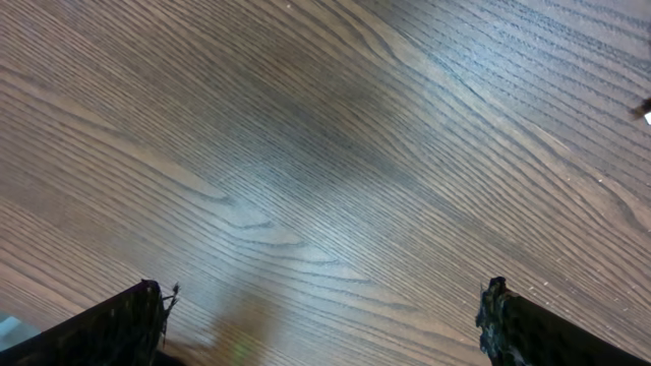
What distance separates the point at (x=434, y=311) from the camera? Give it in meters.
0.278
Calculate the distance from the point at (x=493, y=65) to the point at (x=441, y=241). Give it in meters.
0.128
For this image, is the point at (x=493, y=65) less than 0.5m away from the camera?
Yes.
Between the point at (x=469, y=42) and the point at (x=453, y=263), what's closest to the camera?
point at (x=469, y=42)
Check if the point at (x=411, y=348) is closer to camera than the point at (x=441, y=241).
No.
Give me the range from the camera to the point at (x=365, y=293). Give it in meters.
0.280
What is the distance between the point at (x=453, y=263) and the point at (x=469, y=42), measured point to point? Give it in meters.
0.161
